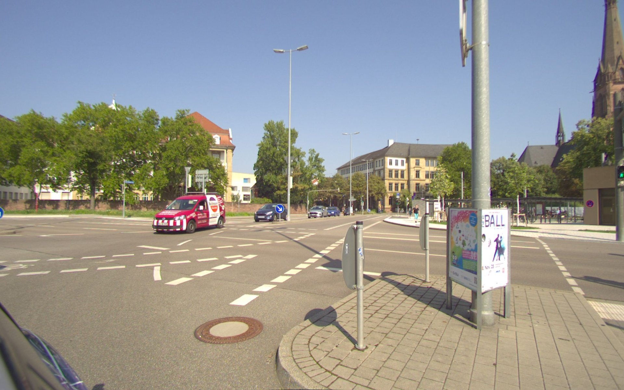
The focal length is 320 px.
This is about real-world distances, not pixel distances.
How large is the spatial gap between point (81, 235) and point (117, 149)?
46.9m

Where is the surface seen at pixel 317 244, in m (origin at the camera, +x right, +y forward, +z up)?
(0.34, 11.09, -1.69)

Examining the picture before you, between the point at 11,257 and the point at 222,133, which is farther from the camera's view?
the point at 222,133

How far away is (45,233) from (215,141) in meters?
49.4

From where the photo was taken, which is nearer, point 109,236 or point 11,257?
point 11,257

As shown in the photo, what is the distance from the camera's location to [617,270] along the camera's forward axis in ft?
22.5

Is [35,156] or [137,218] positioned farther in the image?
[35,156]

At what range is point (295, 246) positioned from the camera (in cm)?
1087

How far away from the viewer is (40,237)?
13.9 m

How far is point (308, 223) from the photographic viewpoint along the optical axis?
23.9m

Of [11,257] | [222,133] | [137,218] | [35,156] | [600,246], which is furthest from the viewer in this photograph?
[222,133]

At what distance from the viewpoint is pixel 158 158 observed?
61.3 meters

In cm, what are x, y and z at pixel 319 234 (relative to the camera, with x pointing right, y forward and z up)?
(57, 1462, -178)

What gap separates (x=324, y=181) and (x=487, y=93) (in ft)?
235

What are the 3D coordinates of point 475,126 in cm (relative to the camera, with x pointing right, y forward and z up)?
(190, 365, 74)

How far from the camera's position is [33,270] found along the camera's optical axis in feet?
23.1

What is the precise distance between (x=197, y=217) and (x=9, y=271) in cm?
819

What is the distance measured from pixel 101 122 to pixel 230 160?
28144 mm

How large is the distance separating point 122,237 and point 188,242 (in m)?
3.93

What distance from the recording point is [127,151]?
55.8 meters

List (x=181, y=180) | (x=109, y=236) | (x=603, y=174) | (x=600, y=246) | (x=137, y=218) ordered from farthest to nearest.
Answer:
(x=181, y=180) > (x=137, y=218) > (x=603, y=174) > (x=109, y=236) > (x=600, y=246)

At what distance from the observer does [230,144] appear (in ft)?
252

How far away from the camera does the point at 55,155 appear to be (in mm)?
53350
